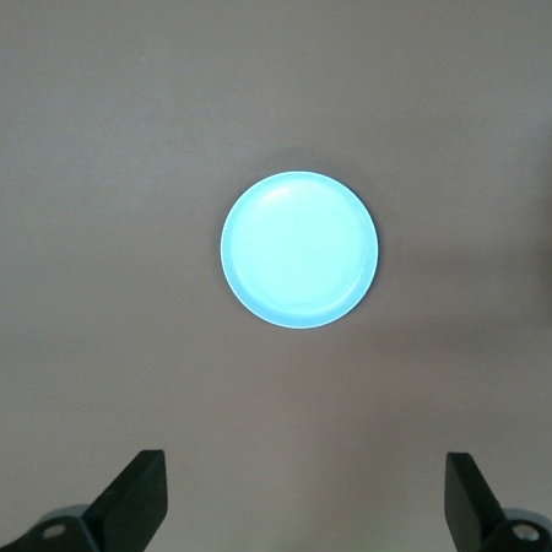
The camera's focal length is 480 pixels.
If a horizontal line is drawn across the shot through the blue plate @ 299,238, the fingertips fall below it.
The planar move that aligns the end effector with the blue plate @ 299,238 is 3.3 cm left and 9.9 cm up.
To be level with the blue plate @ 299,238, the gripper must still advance 41.9 cm.
